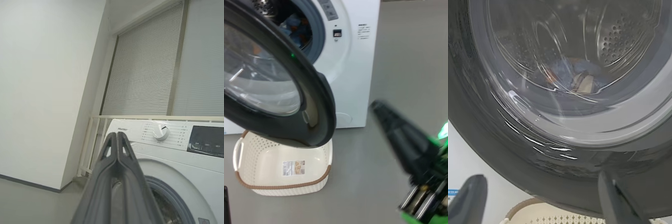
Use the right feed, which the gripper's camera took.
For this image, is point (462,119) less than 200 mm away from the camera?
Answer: no
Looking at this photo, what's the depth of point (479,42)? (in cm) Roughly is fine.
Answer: 43 cm
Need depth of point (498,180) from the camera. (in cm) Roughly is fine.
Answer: 54 cm
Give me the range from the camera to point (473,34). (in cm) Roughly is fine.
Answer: 42 cm
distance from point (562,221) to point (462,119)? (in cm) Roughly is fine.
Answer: 29 cm
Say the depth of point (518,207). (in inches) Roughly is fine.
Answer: 20 in
